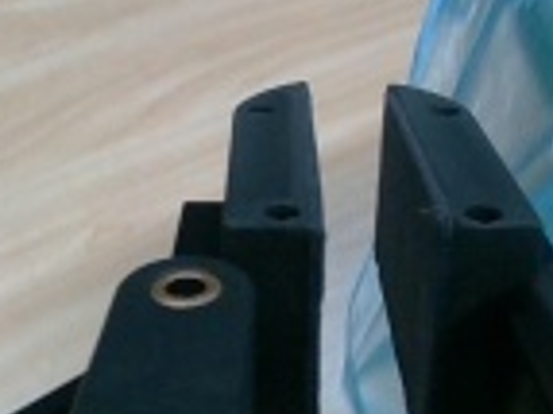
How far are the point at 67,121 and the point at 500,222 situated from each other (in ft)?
1.122

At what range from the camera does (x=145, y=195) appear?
0.367 metres

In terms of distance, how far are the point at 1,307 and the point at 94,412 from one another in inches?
11.14

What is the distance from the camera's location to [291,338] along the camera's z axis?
8.0 cm

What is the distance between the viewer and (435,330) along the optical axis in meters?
0.077

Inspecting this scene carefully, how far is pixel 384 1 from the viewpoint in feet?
1.597

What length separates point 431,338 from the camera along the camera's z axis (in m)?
0.078

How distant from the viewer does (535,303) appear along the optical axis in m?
0.070

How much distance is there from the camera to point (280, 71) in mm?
433

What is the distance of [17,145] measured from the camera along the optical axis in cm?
38.0

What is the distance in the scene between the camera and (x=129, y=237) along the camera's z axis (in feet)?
1.153

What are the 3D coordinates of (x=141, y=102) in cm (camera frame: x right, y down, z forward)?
(-6.6, -5.1, 40.8)

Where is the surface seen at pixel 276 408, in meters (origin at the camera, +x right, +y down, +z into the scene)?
(0.000, 0.019, 0.083)

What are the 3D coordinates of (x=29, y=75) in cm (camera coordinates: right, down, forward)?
(-12.3, -6.6, 41.2)
